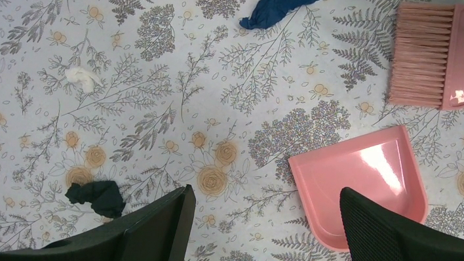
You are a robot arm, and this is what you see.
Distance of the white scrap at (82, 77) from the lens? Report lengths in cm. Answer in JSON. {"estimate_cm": 35.1}
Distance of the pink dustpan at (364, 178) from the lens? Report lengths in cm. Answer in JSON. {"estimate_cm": 35.2}
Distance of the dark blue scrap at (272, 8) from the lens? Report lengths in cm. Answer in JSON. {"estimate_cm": 33.4}
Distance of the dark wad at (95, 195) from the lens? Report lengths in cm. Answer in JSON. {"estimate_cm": 36.6}
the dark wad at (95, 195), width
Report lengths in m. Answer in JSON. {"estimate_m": 0.038}
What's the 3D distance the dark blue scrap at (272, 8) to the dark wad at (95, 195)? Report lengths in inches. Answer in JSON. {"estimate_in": 12.8}
